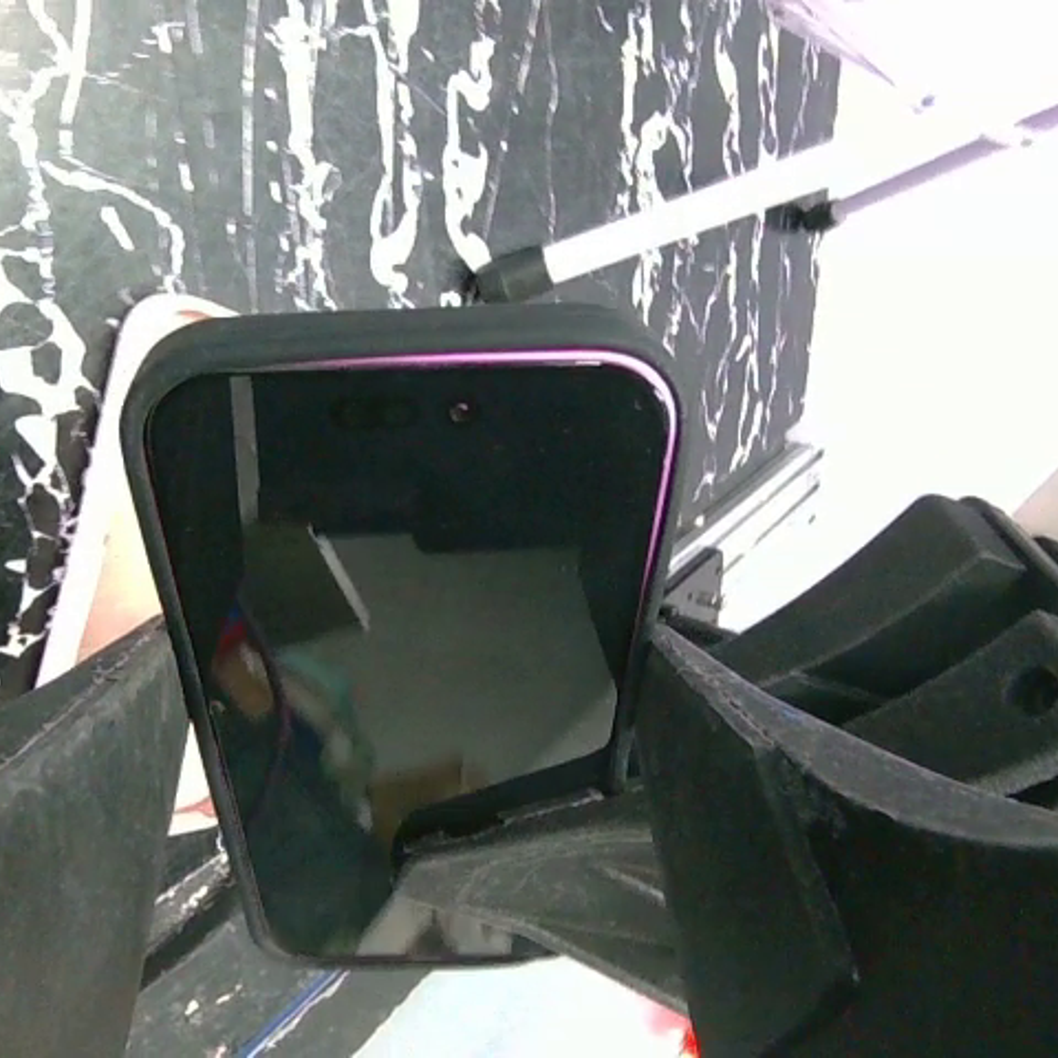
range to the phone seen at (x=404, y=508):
11.6 cm.
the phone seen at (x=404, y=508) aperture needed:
7.1 cm.
